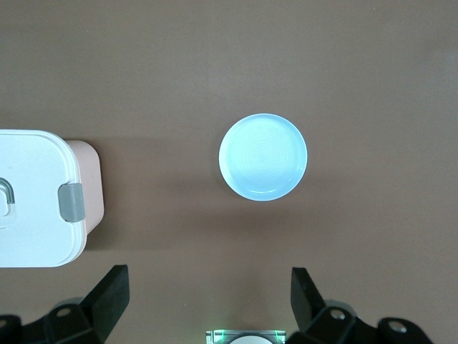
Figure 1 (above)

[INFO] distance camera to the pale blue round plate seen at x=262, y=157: 59.2 cm
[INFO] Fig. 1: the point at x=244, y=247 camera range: 63.6 cm
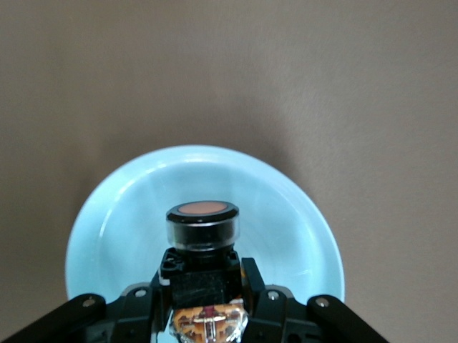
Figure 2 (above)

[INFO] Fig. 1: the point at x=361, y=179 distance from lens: 60.4 cm
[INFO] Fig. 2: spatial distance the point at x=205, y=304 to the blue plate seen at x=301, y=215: 8.1 cm
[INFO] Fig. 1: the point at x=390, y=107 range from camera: 57.6 cm
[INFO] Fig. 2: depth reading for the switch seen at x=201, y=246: 12.8 cm
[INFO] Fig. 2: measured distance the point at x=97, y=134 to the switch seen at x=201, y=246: 12.2 cm
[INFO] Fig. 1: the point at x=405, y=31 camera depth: 54.9 cm
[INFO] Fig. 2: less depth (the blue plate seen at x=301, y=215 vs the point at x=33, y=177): The blue plate seen at x=301, y=215
